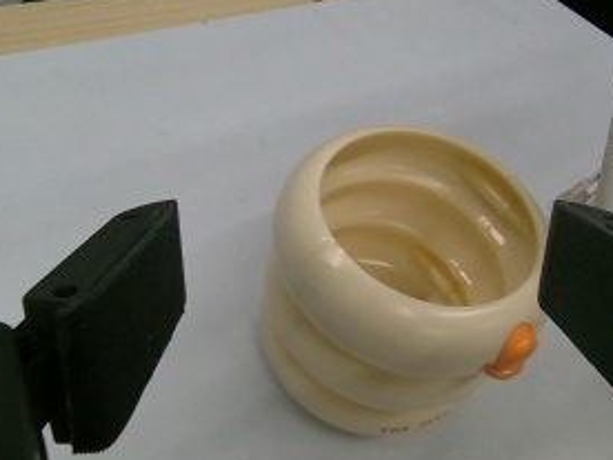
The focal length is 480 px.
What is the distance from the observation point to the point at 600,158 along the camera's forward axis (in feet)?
1.17

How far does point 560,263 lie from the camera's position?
0.10 metres

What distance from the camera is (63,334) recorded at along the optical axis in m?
0.06

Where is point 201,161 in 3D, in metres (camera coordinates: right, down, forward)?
(-0.063, -0.042, 0.295)

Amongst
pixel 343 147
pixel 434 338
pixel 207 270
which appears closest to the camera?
pixel 434 338

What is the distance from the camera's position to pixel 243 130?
0.32 meters

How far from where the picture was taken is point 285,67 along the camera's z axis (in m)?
0.37

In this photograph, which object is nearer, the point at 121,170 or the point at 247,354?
the point at 247,354

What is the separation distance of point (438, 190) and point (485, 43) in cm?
29.6

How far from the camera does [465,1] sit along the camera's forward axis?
48.7 cm

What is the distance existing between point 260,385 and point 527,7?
0.49 meters

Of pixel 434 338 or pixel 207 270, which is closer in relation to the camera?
pixel 434 338

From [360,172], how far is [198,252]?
0.10 m

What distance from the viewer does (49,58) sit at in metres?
0.33

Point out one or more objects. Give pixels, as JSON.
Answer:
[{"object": "cup", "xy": [394, 281]}]

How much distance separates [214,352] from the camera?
8.80 inches

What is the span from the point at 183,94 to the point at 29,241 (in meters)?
0.14

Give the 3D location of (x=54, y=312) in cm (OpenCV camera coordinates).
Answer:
(-3.3, 1.1, 6.5)
